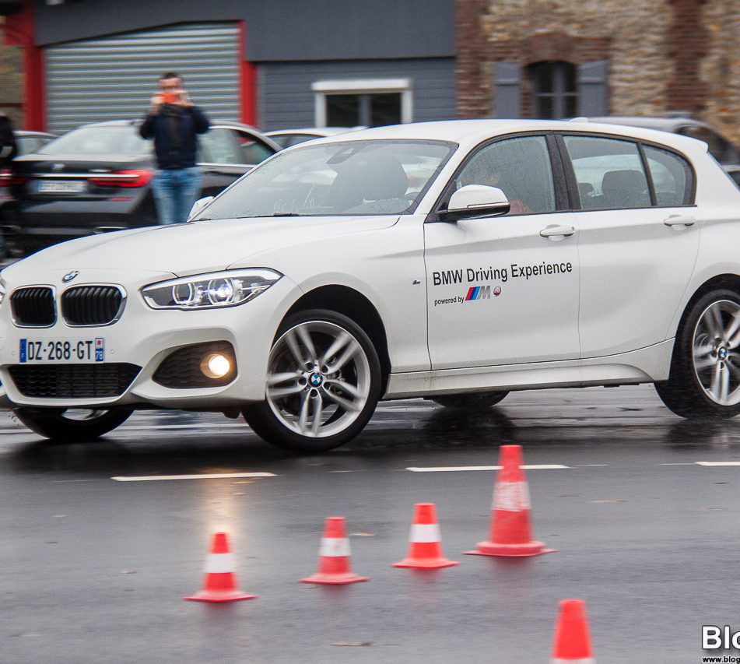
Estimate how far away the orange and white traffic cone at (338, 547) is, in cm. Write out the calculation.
Opposite edges: (334, 516), (334, 585)
Actual size ≈ 21.7 cm
Size in the image = 585 - 516 = 69 px
Focal length ≈ 3140 px
Distance = focal length * actual size / size in the image = 3140 * 21.7 / 69 = 987.5 cm
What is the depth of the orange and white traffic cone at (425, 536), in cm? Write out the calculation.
Opposite edges: (425, 502), (425, 570)
Actual size ≈ 22.1 cm
Size in the image = 570 - 502 = 68 px
Distance = focal length * actual size / size in the image = 3140 * 22.1 / 68 = 1020.5 cm
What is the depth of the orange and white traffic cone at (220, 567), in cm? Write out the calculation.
Opposite edges: (220, 531), (220, 603)
Actual size ≈ 21.5 cm
Size in the image = 603 - 531 = 72 px
Distance = focal length * actual size / size in the image = 3140 * 21.5 / 72 = 937.6 cm
